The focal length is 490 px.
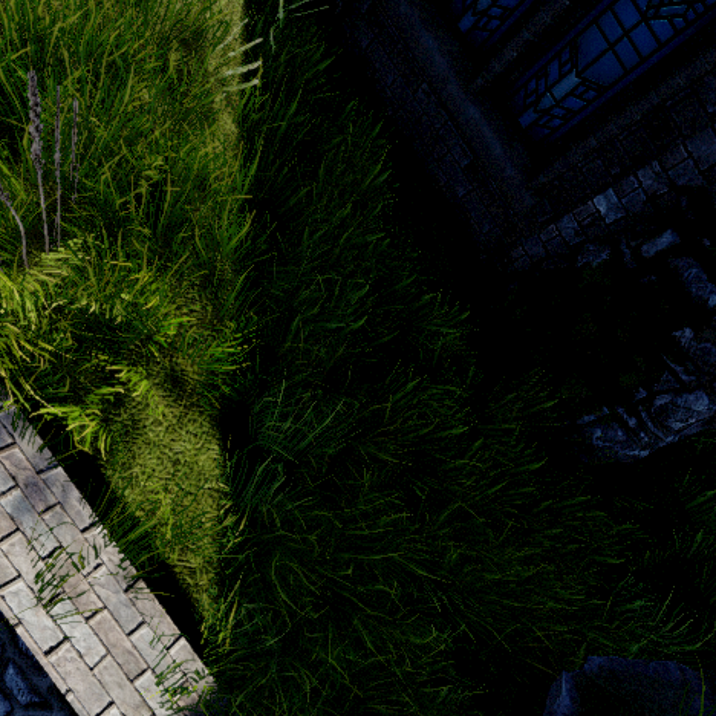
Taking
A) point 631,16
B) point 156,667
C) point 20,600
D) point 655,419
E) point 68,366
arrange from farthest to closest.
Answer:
1. point 655,419
2. point 631,16
3. point 68,366
4. point 156,667
5. point 20,600

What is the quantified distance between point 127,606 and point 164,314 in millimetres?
1664

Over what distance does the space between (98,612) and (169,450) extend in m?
0.87

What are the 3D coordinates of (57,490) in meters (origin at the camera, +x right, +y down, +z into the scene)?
(-1.52, 0.67, 2.61)

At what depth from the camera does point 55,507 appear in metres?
2.59

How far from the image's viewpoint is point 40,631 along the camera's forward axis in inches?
94.9

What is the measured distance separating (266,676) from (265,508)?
0.85 metres

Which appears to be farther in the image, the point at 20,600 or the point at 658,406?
the point at 658,406

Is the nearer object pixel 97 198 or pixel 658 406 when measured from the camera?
pixel 97 198

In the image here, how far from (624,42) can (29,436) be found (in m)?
4.73

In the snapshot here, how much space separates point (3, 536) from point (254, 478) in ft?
4.15

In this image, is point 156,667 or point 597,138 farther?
point 597,138

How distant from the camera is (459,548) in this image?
144 inches

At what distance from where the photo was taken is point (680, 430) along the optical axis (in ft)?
13.3

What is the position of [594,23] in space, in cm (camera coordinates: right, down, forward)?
(184, -260, 362)

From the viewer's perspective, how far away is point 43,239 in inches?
118

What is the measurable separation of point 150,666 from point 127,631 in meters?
0.21

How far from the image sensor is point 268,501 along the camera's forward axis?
299cm

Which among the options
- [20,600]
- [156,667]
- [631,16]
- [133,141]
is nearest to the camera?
[20,600]

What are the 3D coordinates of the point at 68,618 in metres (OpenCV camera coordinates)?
(-1.38, 1.24, 2.47)

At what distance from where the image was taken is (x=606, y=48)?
12.0 ft

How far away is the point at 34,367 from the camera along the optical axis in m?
2.79

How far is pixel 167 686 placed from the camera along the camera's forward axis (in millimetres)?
2601
